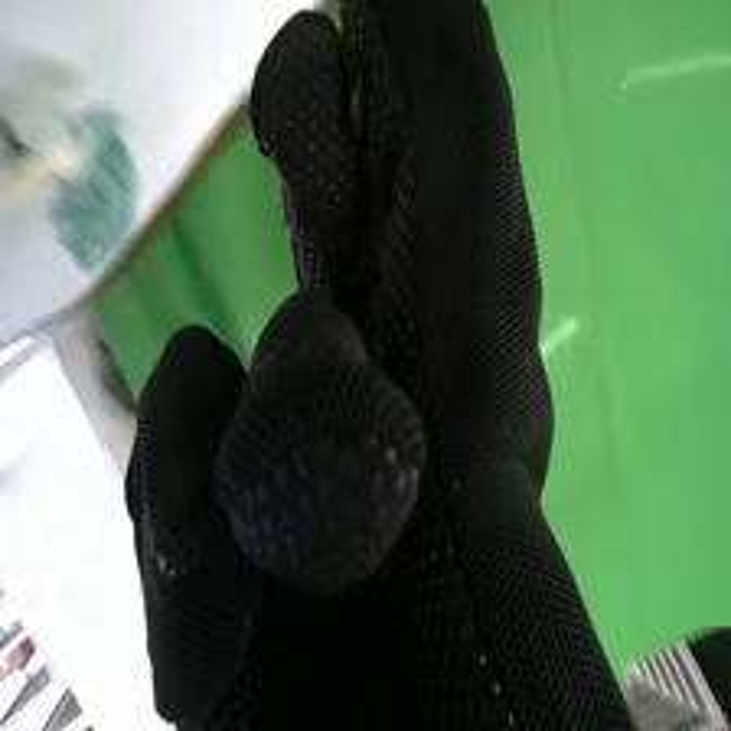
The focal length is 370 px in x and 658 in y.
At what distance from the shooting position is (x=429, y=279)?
0.068m

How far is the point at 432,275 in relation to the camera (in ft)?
0.224

